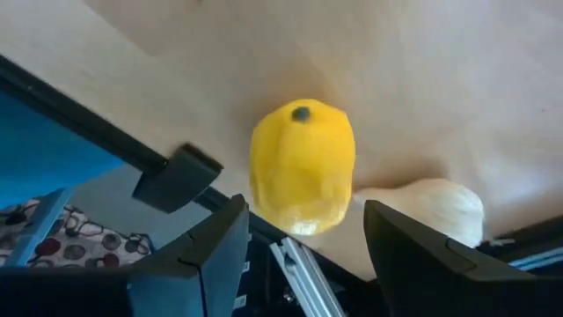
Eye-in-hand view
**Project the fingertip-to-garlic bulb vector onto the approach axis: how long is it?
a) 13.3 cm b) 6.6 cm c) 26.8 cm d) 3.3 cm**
d

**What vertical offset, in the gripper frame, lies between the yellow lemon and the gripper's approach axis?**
Up 1.8 cm

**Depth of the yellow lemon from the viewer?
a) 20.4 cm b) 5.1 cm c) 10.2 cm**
c

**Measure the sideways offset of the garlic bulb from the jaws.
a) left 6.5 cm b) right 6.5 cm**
b

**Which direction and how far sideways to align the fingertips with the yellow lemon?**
Left 0.4 cm

